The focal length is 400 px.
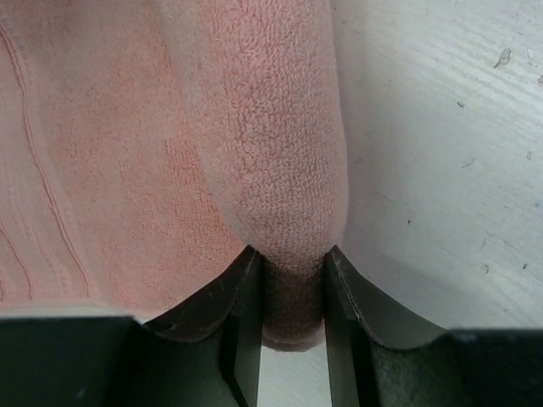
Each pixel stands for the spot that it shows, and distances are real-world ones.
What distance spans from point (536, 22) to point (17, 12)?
0.702 feet

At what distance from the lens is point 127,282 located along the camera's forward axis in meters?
0.208

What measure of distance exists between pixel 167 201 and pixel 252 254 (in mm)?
77

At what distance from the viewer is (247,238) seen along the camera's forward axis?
14.9 centimetres

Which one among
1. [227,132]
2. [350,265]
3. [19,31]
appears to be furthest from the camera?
[19,31]

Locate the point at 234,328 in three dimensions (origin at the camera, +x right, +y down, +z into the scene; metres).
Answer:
(-0.007, 0.025, 0.079)

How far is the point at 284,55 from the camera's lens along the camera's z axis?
13.1cm

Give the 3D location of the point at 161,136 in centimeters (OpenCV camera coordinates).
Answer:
(-5.1, -3.1, 18.6)

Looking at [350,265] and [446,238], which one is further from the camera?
[446,238]

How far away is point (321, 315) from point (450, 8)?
0.398 ft

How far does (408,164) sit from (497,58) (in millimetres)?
48

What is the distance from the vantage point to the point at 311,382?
7.49 inches

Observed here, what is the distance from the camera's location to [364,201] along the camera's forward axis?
0.162 m

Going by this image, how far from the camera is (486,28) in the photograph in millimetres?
133

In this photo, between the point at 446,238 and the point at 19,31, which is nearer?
the point at 446,238

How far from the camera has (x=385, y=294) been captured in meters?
0.095

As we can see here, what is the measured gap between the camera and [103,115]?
0.635 ft

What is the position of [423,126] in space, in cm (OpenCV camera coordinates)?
(5.8, -3.0, 14.7)

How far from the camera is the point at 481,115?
0.139 meters

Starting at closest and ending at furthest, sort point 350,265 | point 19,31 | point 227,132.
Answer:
point 350,265 → point 227,132 → point 19,31

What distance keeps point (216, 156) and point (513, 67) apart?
0.360 feet

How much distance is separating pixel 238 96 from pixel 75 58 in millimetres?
102
